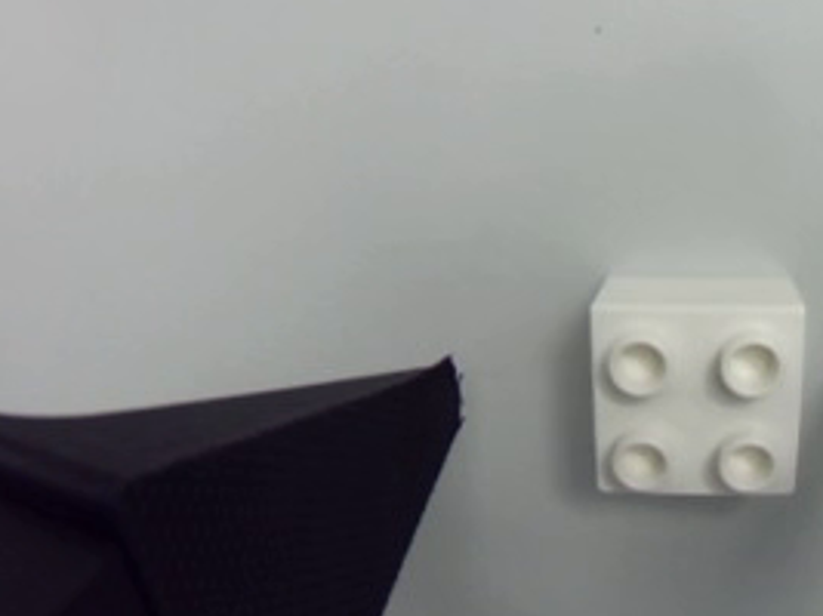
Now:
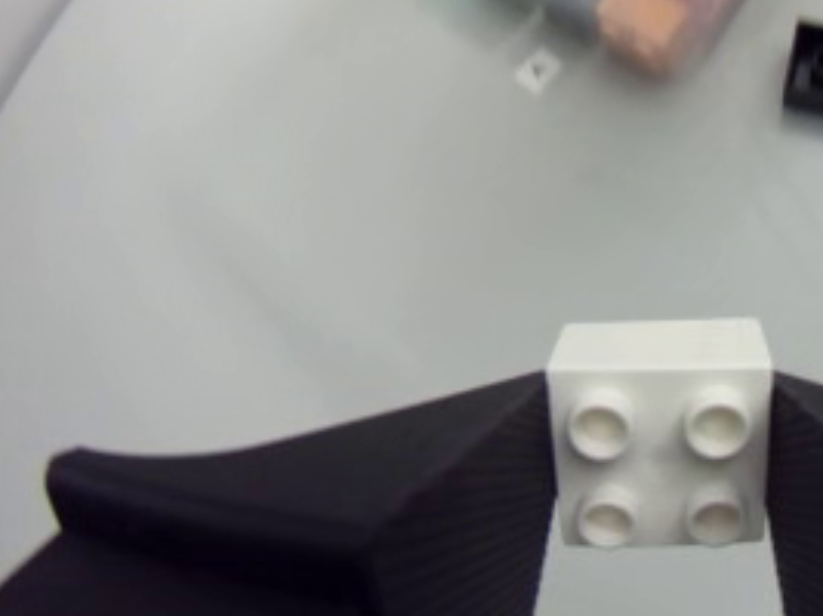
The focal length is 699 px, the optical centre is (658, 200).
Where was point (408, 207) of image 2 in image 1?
out of view
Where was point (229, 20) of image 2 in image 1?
out of view
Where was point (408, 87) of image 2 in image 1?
out of view
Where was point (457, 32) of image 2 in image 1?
out of view
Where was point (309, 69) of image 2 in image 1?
out of view
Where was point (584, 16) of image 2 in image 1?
out of view
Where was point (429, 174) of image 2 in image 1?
out of view
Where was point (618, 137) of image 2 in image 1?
out of view
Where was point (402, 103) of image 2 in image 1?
out of view
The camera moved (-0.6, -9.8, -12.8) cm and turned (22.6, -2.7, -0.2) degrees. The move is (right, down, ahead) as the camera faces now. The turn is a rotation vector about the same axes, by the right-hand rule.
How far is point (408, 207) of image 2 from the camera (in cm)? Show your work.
Same point in image 1: out of view, so can't triangulate
Estimated depth ≈ 28.9 cm
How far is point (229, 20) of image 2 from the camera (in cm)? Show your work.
Same point in image 1: out of view, so can't triangulate
Estimated depth ≈ 33.7 cm
